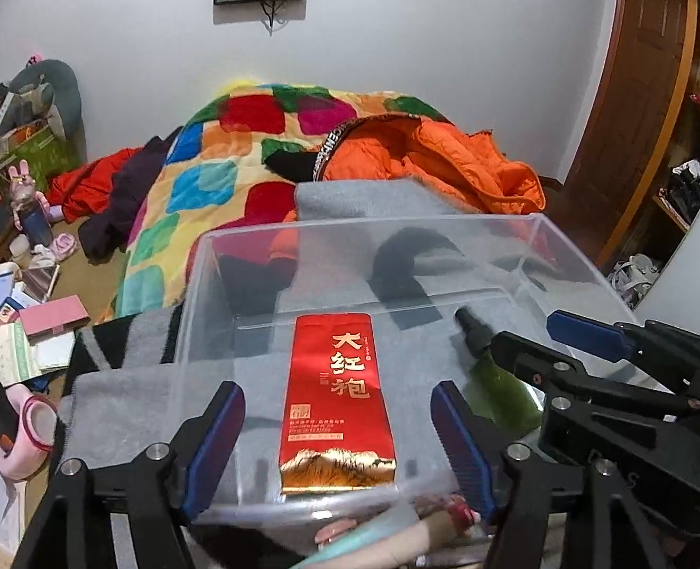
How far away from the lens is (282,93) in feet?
2.27

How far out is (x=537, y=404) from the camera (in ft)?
0.49

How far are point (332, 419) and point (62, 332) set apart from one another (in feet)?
2.04

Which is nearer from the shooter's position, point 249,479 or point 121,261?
point 249,479

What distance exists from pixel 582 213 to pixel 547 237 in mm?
2197

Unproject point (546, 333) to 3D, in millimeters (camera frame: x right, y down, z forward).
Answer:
(161, 38, 229)

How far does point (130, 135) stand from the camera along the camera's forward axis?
1.26 meters

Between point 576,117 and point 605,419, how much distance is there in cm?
252.7

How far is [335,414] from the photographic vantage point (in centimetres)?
15.5

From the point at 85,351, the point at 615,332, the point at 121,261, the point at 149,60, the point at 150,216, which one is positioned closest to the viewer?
the point at 615,332

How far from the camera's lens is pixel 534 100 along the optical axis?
5.131 feet

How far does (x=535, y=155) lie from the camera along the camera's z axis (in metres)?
1.89

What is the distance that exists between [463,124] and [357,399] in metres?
1.93

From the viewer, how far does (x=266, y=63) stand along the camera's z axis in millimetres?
1236

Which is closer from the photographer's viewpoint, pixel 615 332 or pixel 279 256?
pixel 615 332

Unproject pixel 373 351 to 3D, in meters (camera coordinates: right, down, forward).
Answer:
(0.015, 0.043, 0.205)

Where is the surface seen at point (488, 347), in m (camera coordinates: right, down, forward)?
(0.089, 0.039, 0.191)

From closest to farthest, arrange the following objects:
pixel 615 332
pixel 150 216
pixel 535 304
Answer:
pixel 615 332, pixel 535 304, pixel 150 216

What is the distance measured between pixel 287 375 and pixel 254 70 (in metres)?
1.56

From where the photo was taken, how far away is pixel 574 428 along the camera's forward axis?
0.236 ft

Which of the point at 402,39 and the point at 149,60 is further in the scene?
the point at 402,39

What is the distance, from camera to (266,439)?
0.540 ft

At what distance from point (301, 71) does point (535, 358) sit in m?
1.62
